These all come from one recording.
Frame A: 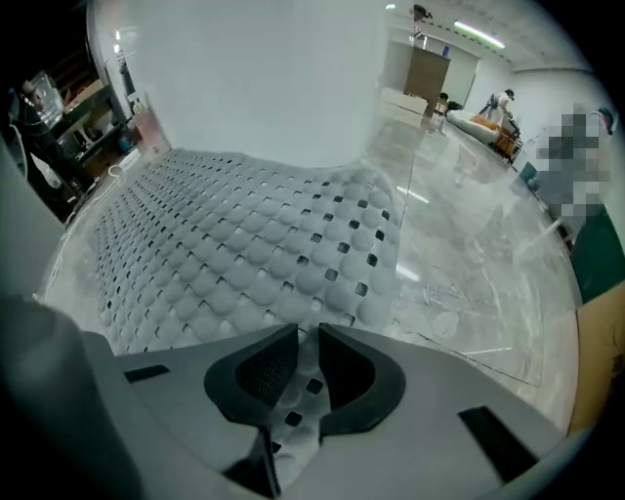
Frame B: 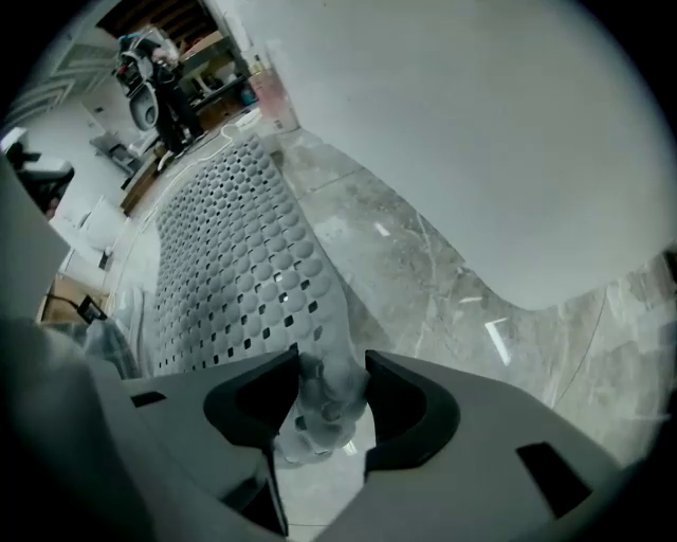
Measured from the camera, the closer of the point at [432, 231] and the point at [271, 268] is the point at [271, 268].
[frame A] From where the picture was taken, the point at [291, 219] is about 15.2 centimeters away.
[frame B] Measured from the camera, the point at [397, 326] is 12.4 centimeters away.
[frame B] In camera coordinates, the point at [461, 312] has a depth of 11.5 centimeters.
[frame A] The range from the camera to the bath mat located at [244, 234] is 14.3 centimeters.
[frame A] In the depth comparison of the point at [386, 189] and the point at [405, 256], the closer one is the point at [405, 256].
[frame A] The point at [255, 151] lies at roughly 22.3 centimeters from the camera.
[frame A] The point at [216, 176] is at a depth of 20.8 centimeters.
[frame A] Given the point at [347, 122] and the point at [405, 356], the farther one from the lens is the point at [347, 122].
